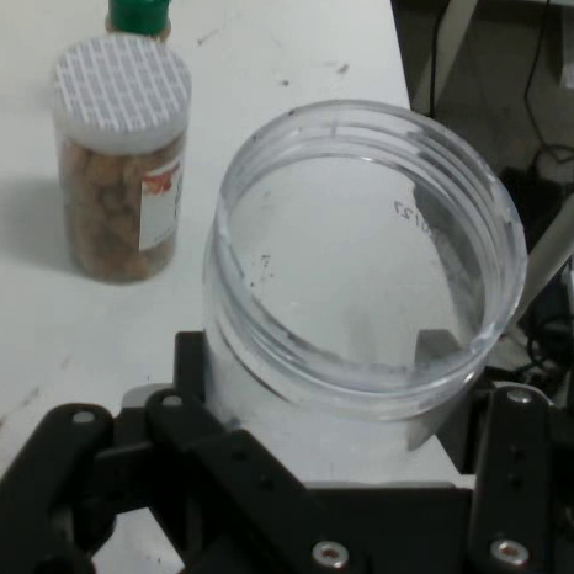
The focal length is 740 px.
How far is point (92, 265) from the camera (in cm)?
40.8
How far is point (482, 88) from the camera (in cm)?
139.0
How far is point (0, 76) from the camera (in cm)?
50.6
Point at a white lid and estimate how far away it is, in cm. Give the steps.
Pixel: (122, 86)
Opposite edges: (54, 94), (190, 94)
Apparent size = 190 - 54 = 136 px
Real size ≈ 6.0 cm
Distance from the camera = focal length * real size / apparent size = 740 * 6.0 / 136 = 32.6 cm
